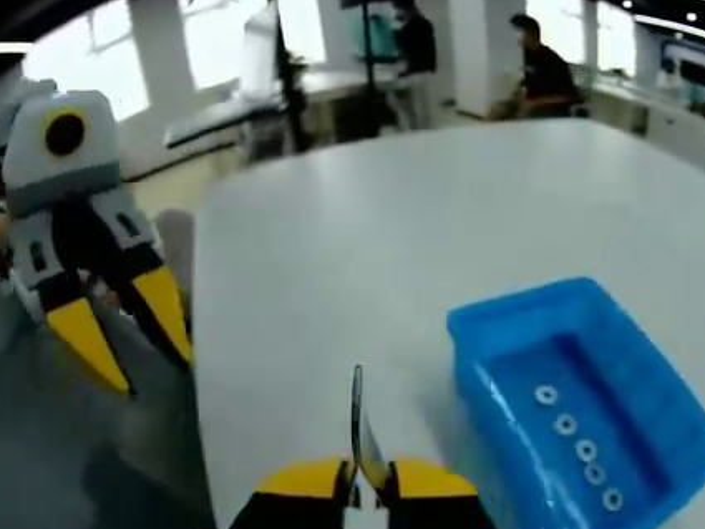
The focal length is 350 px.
Query: What's the camera depth reading for point (559, 382), in mm? A rough figure will do.
Result: roughly 207 millimeters
Query: How much extra distance from the camera does point (155, 98) have compared with point (513, 148), in mm? A rough figure will do.
Result: roughly 2656 millimeters
Query: How far does the camera sit from point (304, 247), in mm? A rough figure will do.
Result: roughly 398 millimeters
Query: Who is nearer to the camera, point (267, 213) or point (374, 304)?
Result: point (374, 304)
Query: distance camera point (392, 125)
Measure in mm. A rough figure will do.
Result: roughly 2205 millimeters
Query: What distance is there between point (155, 98) and point (304, 247), in mm? A rough figure will do.
Result: roughly 4135 millimeters
